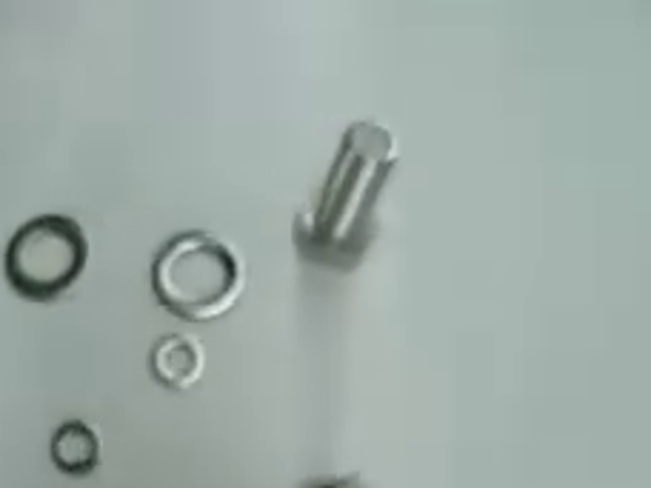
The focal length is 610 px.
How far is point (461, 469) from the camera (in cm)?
21.3
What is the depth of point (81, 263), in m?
0.226
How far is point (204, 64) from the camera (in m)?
0.273
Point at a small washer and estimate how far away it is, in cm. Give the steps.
Position in the image: (189, 244)
Edge pixels: (159, 257), (238, 296)
Size in the image = √((238 - 159)² + (296 - 257)²) = 88 px
True size ≈ 3.4 cm
Depth = focal length × true size / size in the image = 610 × 3.4 / 88 = 23.6 cm
